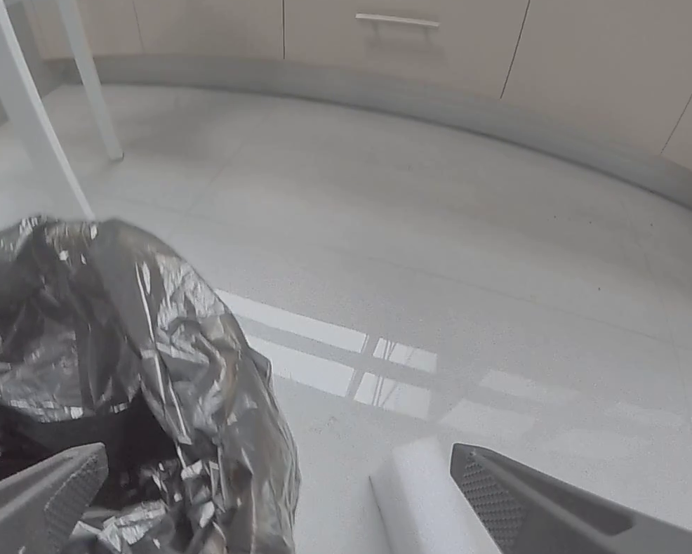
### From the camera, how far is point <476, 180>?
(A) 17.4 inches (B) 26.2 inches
(B)

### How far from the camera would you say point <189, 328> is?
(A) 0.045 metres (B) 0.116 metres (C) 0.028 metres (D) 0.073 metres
(B)

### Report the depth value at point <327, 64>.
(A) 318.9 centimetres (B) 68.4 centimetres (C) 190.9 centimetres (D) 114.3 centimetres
(B)

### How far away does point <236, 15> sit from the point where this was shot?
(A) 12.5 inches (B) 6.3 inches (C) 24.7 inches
(C)

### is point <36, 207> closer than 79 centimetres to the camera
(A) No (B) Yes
(B)

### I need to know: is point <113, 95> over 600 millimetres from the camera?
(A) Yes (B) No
(A)

